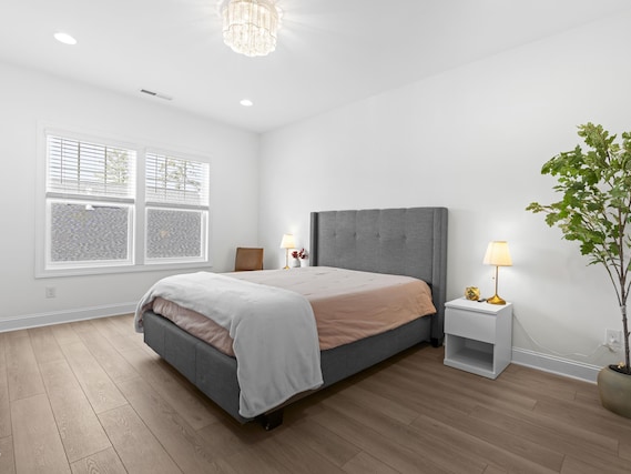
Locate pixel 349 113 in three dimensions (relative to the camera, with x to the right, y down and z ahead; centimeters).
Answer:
(45, -159, 409)

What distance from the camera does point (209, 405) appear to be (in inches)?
78.3

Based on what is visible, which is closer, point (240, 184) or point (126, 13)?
point (126, 13)

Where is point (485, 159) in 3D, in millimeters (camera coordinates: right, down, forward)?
(1590, -727, 2947)

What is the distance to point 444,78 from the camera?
323cm

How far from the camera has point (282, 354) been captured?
1755 millimetres

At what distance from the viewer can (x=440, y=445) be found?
163 centimetres

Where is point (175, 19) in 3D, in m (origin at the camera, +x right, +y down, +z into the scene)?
(-1.10, -1.72, 2.52)

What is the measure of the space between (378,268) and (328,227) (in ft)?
3.08

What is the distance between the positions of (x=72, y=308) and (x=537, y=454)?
450 centimetres

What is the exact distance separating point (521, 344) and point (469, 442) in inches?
57.0

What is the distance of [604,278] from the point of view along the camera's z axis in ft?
7.67

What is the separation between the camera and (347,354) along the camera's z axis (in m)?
2.21

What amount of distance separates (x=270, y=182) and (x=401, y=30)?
10.4 ft

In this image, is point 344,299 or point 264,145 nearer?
point 344,299

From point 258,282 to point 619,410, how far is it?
2539mm

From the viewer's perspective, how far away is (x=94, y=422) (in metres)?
1.80

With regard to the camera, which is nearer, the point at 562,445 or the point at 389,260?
the point at 562,445

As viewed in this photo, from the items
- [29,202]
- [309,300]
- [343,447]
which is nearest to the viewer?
[343,447]

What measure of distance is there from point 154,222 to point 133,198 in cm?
41

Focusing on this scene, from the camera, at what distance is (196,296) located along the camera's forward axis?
2149mm

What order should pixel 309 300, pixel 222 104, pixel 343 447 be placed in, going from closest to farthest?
pixel 343 447, pixel 309 300, pixel 222 104

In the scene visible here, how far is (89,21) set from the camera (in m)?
2.58
